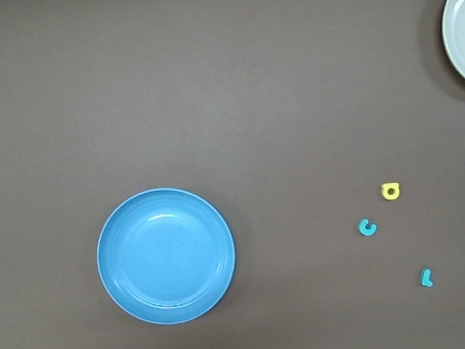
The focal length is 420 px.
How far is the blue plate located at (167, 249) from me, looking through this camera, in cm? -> 61.7 cm
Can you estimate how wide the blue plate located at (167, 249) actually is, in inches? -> 7.7 in
